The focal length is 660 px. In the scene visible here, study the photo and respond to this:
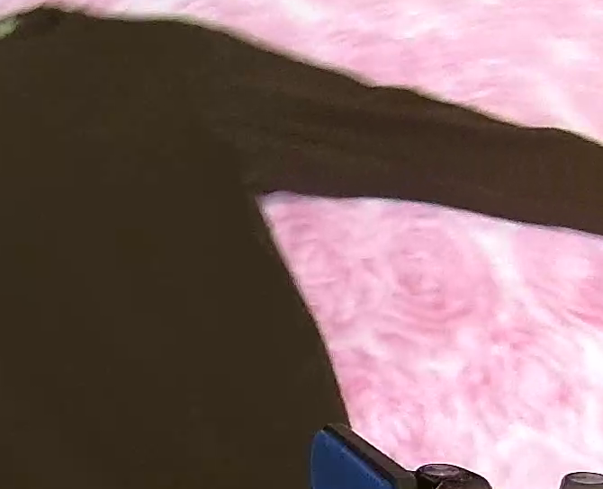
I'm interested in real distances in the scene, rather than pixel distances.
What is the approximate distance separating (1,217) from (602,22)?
723 mm

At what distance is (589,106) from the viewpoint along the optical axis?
0.646 metres

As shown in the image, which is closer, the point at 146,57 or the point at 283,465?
the point at 283,465

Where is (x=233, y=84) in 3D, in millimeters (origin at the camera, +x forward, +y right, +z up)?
(567, -55, 137)

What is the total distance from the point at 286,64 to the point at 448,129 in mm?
154

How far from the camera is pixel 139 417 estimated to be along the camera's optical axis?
39.4 cm

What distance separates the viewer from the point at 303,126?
0.553 meters

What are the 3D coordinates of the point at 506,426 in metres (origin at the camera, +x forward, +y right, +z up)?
(0.435, 0.144, -0.119)

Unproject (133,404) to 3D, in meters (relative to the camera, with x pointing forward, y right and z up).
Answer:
(0.397, -0.101, -0.099)

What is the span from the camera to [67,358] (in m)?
0.406

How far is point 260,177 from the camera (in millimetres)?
514

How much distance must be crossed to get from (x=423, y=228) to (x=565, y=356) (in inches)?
5.77

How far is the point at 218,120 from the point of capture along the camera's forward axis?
0.542 meters

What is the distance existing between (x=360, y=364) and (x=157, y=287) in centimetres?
14.5

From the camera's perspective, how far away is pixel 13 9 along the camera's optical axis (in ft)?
1.937

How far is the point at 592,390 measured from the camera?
0.464 metres

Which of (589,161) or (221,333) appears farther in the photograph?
(589,161)

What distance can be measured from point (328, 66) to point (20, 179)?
0.947ft

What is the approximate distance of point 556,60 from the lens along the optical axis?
67.9 centimetres

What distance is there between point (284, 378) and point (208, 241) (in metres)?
0.115
